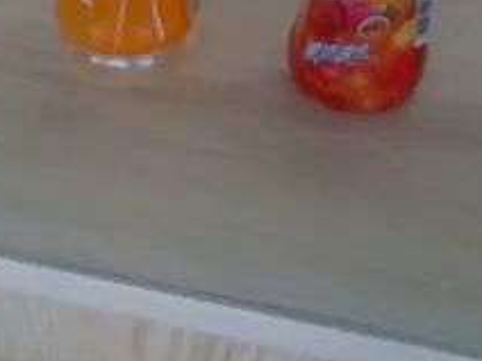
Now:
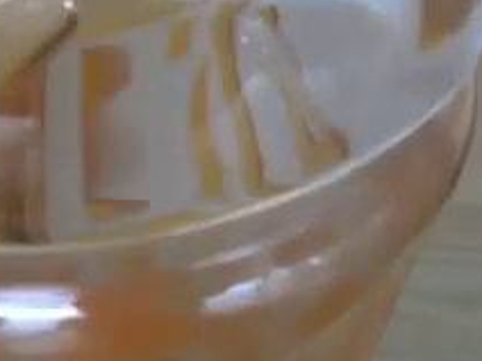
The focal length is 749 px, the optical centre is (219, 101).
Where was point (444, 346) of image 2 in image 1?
out of view
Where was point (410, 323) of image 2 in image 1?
out of view
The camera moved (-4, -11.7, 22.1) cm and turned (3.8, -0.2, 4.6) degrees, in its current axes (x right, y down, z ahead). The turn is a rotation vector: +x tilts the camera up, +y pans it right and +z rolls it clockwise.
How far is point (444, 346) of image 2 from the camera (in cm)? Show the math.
Match in image 1: out of view, so can't triangulate
Depth ≈ 22.5 cm
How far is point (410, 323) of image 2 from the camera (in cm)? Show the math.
Match in image 1: out of view, so can't triangulate
Depth ≈ 23.3 cm
